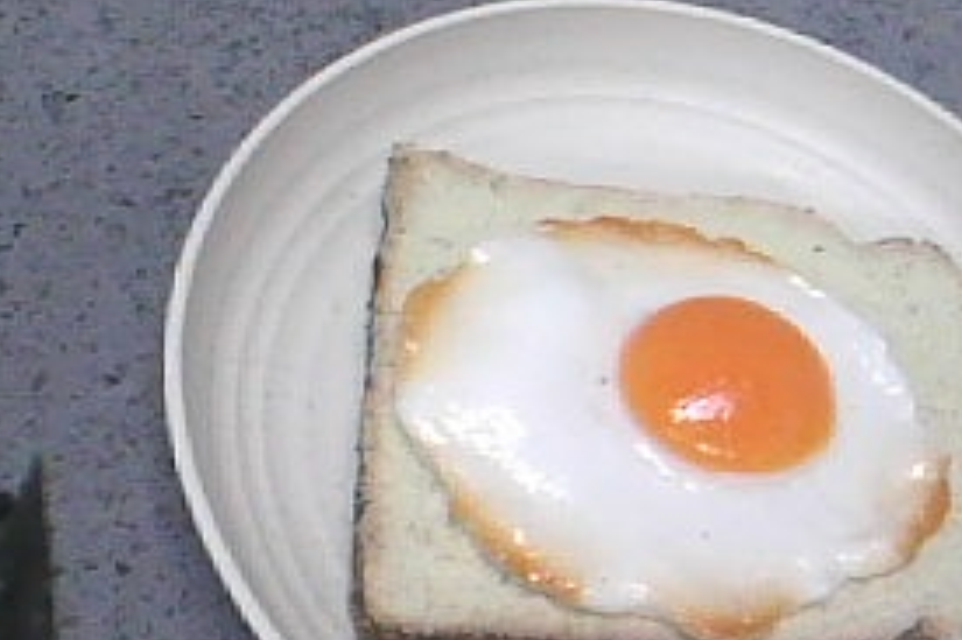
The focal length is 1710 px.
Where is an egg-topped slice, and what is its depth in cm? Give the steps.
Pixel: (673, 435)
Opposite edges: (564, 222), (769, 632)
Apparent span = √((769 − 564)² + (632 − 222)²) = 458 px
Actual span ≈ 8.8 cm
Distance from the camera = focal length × actual span ÷ apparent span = 1710 × 8.8 ÷ 458 = 32.9 cm
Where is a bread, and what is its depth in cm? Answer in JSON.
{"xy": [432, 599], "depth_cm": 29.5}
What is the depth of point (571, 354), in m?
0.321
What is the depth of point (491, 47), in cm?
37.6
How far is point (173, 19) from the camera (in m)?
0.390
